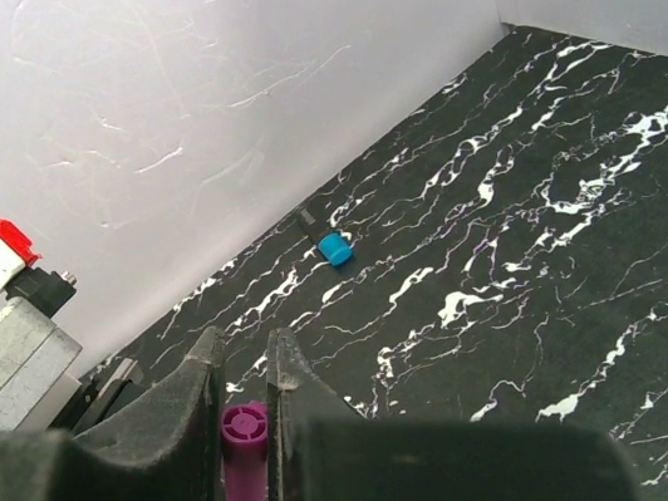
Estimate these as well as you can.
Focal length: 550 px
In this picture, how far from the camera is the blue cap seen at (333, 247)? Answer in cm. 58.6 centimeters
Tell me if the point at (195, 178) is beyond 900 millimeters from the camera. No
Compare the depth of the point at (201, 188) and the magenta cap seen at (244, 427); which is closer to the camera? The magenta cap seen at (244, 427)
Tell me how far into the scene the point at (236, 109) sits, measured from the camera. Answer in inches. 24.2 inches
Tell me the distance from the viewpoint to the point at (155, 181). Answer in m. 0.601 meters
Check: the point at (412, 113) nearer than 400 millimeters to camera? No
